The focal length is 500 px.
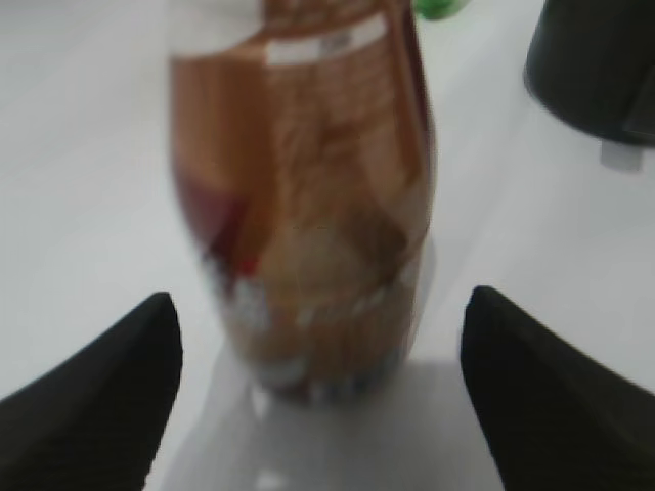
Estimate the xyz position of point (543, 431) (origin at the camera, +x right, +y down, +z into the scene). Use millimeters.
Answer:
(36, 35, 86)

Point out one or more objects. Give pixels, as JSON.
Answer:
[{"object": "bottle", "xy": [308, 185]}]

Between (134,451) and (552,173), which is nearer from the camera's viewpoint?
(134,451)

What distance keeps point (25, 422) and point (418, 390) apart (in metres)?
0.135

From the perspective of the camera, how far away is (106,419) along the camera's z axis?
0.084 meters

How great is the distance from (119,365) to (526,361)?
0.073 meters

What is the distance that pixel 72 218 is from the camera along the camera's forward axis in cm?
25.1

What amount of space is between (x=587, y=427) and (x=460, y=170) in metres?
0.185

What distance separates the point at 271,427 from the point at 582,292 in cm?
12.8

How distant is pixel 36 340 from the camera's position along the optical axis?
0.209 metres

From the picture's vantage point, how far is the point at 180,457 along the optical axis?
17.2cm

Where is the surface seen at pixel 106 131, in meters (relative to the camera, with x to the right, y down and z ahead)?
(-0.129, -0.055, 0.293)

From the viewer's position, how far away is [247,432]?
0.175m

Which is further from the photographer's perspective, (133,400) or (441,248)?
(441,248)

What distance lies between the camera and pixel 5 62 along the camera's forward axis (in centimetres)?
35.9

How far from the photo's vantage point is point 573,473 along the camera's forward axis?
7.6 centimetres

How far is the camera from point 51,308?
8.58 inches

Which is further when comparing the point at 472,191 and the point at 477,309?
the point at 472,191
